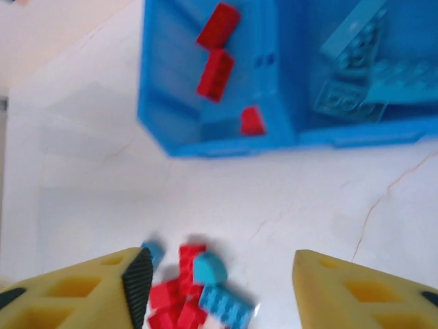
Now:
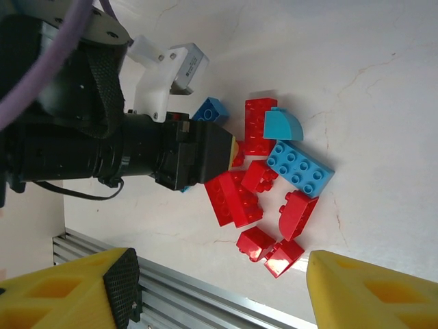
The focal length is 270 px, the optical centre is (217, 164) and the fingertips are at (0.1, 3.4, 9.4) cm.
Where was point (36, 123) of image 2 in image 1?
out of view
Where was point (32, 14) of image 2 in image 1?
out of view
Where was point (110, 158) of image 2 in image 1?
out of view
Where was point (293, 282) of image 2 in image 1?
out of view
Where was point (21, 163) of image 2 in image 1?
out of view
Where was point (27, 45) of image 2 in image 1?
out of view
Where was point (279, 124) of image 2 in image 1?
[207, 267]
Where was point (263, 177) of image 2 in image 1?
[196, 318]
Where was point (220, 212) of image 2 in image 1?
out of view
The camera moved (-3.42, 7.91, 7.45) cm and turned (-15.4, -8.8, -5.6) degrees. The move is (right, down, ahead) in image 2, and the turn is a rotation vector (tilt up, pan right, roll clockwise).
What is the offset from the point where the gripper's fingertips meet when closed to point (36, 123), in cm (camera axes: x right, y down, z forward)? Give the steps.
Same point in image 1: out of view, so can't triangulate
Estimated depth ≈ 16.0 cm
Right of the camera ≈ -10.9 cm
Down from the camera ≈ -2.5 cm
Offset = (right, down, depth) − fingertips = (-10.9, -2.5, 16.0) − (0.1, 3.4, 9.4) = (-11.0, -5.9, 6.6) cm
Would closing now pinch that exact spot? no
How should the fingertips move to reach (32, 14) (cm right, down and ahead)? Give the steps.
Same point in image 1: out of view, so can't triangulate
Estimated depth ≈ 12.5 cm
Right of the camera = (x − centre x) × depth / focal length = (32 − 217) × 12.5 / 270 = -8.6 cm
Down from the camera = (y − centre y) × depth / focal length = (14 − 164) × 12.5 / 270 = -6.9 cm
Offset = (right, down, depth) − fingertips = (-8.6, -6.9, 12.5) − (0.1, 3.4, 9.4) = (-8.7, -10.3, 3.1) cm
Would closing now pinch that exact spot? no
